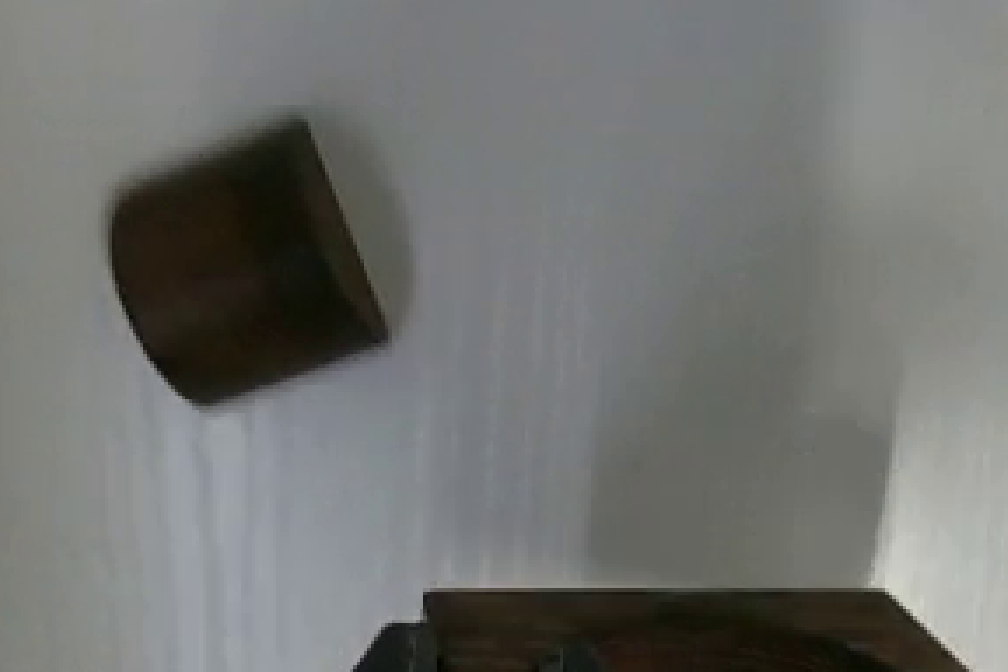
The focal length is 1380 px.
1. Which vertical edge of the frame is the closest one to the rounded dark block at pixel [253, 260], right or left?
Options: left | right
left
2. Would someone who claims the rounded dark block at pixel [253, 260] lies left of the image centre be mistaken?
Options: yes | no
no
